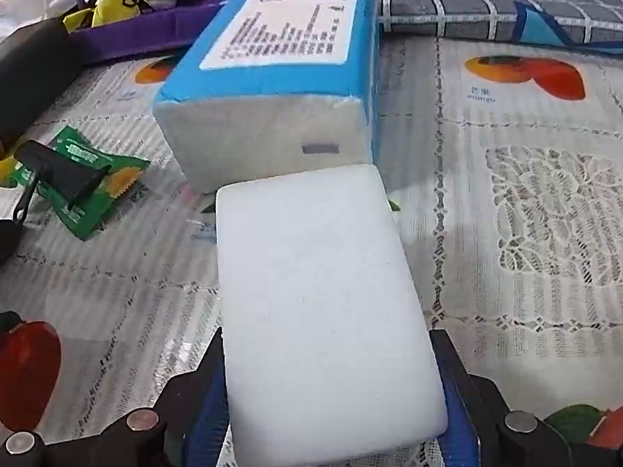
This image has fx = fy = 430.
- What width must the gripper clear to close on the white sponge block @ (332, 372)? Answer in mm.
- 48 mm
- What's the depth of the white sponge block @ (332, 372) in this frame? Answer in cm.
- 9.3 cm
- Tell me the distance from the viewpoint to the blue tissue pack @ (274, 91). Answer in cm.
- 15.3 cm
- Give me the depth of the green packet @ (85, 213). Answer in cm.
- 19.3 cm
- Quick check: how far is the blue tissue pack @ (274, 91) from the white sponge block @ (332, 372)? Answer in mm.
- 106 mm
